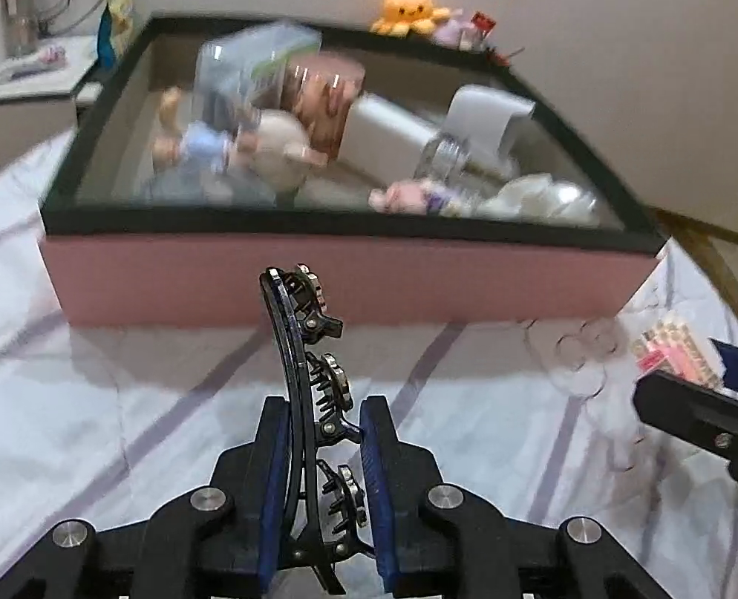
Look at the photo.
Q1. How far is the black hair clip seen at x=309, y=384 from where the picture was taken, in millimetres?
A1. Close to 117 mm.

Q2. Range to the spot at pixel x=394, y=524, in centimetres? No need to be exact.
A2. 7 cm, roughly.

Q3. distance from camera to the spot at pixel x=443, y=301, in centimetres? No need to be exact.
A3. 19 cm.

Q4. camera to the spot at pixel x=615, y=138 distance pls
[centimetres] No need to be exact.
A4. Somewhere near 164 cm.

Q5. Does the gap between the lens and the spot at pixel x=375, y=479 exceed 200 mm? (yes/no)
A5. No.

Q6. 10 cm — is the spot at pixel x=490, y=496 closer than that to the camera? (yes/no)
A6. No.

